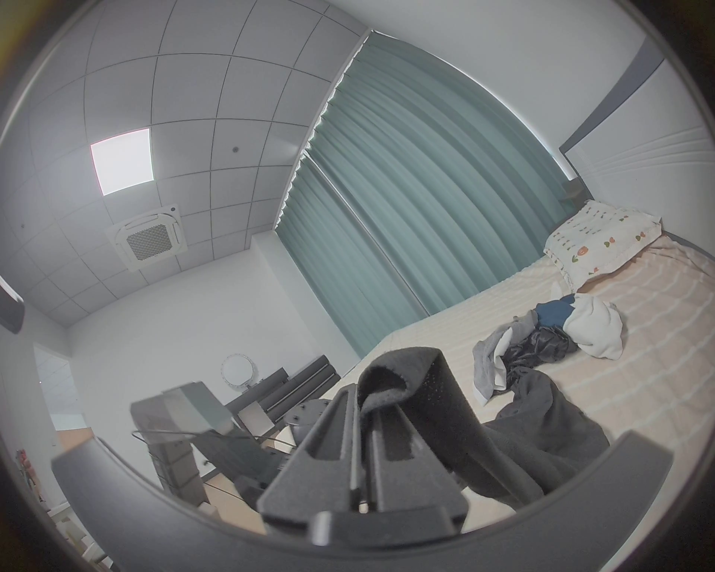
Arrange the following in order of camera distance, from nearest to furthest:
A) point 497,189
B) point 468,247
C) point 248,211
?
point 497,189, point 468,247, point 248,211

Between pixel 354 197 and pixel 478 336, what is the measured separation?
1860 millimetres

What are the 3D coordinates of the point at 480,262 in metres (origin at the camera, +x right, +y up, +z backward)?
(1.064, 0.207, -1.470)

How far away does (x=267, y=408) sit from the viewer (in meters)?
2.198

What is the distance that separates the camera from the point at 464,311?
1159mm

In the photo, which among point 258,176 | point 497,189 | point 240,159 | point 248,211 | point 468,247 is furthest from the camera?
point 248,211

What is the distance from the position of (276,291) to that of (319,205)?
5.345 ft

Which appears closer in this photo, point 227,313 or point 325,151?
point 325,151

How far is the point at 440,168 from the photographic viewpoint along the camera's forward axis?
4.523 ft

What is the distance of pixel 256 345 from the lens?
2.754 meters

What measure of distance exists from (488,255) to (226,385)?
3.538m

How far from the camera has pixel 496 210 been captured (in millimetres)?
1236

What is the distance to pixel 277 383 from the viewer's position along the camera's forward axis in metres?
2.417

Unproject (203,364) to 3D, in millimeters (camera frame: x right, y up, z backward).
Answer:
(-2228, -1136, -2231)

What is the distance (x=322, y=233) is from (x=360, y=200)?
815 millimetres

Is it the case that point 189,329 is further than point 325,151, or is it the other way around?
point 189,329

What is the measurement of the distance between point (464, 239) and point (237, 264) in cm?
350.0

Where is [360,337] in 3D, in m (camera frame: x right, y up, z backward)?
(0.059, -0.791, -2.963)

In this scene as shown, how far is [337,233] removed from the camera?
2434mm

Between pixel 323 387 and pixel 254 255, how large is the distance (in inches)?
103.76

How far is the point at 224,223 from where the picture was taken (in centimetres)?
245.4

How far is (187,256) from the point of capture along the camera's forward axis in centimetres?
240.6
